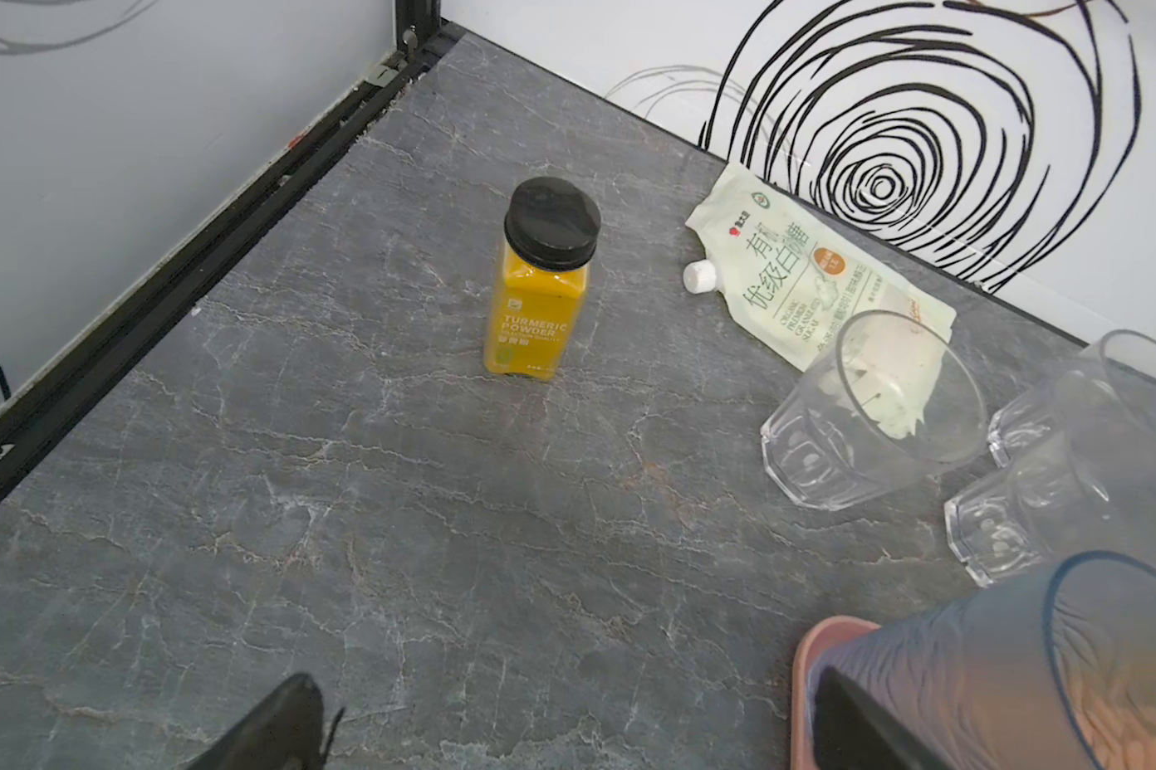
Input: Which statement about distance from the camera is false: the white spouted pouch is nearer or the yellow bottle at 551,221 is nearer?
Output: The white spouted pouch is nearer
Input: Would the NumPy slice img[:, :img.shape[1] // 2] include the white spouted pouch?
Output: No
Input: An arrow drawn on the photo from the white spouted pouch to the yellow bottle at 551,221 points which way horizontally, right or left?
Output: Left
